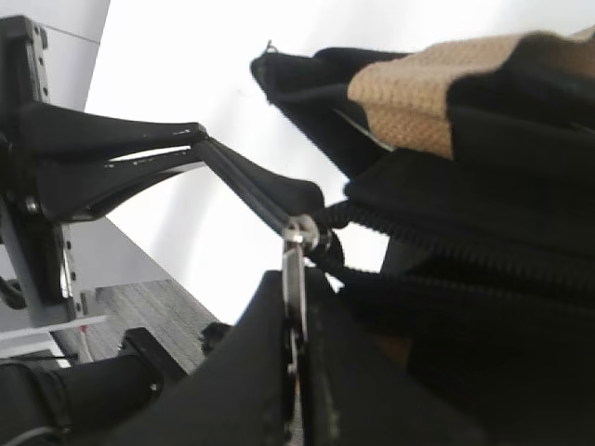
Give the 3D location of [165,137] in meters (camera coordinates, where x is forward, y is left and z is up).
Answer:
(0.199, 0.059, 0.030)

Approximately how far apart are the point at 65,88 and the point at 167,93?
0.237 m

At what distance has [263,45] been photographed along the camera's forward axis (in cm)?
40.6

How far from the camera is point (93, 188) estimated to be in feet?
0.665

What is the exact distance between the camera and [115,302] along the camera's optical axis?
6.763ft

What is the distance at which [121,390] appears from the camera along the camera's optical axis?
475mm

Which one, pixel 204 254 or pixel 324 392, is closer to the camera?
pixel 324 392

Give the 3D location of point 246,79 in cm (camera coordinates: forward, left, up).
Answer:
(41.9, 4.8, 11.6)

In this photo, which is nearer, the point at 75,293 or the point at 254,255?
the point at 75,293

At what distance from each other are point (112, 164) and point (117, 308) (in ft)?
6.689

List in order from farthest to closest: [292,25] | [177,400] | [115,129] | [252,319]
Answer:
[292,25] → [115,129] → [252,319] → [177,400]

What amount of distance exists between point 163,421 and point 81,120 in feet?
0.580

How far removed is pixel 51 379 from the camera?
45.2 centimetres

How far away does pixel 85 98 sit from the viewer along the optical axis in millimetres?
666

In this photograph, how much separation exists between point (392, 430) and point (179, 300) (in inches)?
70.46

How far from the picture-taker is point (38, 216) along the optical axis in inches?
8.01

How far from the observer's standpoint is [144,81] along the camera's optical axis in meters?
0.524

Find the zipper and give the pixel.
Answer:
[437,245]
